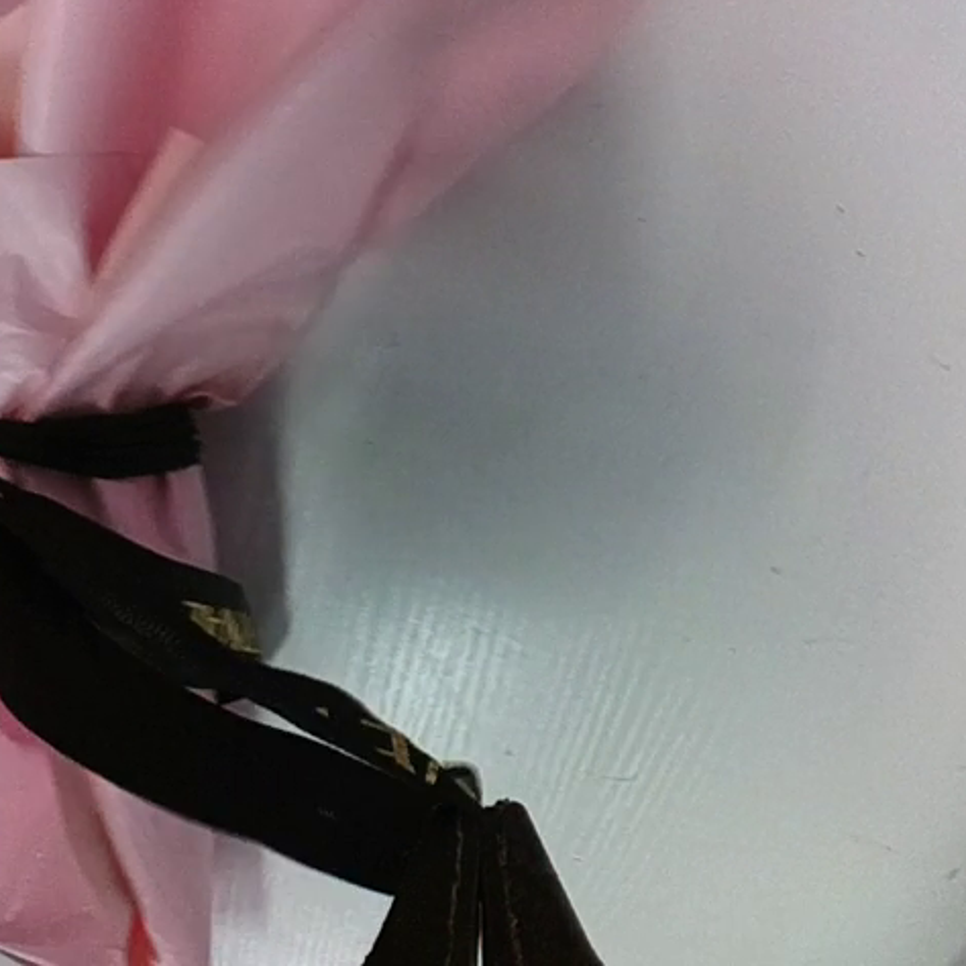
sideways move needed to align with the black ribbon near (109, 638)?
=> 62 millimetres to the left.
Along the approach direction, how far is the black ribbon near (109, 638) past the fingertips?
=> About 18 millimetres.
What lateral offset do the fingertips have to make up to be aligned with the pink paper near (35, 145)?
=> 85 millimetres to the left.
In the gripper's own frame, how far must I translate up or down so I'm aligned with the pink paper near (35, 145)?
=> 97 millimetres up.
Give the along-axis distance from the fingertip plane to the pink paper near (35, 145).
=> About 60 millimetres.
